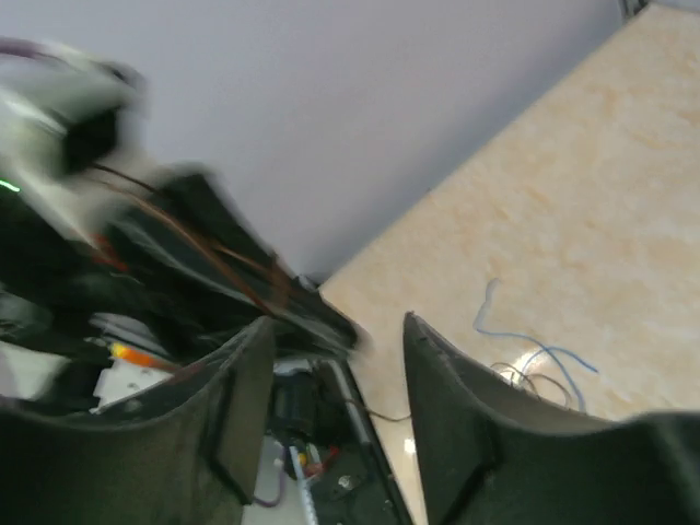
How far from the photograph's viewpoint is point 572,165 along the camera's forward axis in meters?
0.602

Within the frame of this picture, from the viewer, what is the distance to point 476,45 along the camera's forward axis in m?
0.659

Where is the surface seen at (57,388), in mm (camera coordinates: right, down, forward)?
(-331, 139, 479)

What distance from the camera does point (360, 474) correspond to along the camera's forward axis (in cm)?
57.2

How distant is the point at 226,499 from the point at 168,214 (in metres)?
0.151

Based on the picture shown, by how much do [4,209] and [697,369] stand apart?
57.0 cm

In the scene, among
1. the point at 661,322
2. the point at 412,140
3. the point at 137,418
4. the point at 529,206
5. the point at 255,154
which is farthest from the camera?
the point at 412,140

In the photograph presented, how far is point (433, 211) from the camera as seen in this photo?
28.52 inches

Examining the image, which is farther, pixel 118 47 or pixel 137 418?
pixel 118 47

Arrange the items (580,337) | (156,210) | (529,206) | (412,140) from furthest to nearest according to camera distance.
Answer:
(412,140), (529,206), (580,337), (156,210)

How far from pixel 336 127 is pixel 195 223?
0.510m

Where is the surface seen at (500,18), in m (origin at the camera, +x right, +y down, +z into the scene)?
(0.228, -0.377, 0.644)

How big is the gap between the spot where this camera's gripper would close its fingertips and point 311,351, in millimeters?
63

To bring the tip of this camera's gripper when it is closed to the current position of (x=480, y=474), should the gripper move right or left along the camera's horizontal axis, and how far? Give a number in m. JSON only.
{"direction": "right", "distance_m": 0.024}

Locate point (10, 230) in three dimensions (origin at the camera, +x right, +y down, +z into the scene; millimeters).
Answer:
(-179, -19, 224)

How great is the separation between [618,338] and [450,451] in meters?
0.476

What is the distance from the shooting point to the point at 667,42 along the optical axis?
0.599 m

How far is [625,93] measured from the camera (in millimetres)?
603

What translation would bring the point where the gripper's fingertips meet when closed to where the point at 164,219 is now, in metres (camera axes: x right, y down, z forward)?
(-0.084, -0.042, 0.052)

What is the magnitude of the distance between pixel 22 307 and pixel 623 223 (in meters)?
0.604

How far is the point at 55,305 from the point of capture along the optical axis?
268mm

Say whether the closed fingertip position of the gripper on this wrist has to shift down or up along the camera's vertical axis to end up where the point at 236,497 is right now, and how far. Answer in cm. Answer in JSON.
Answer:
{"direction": "down", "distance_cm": 3.1}

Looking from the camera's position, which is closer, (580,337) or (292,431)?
(580,337)

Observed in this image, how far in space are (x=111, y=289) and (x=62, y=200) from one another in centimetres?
4.6

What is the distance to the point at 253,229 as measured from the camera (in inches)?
29.40

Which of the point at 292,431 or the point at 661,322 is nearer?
the point at 661,322

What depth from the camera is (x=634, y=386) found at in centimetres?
43.9
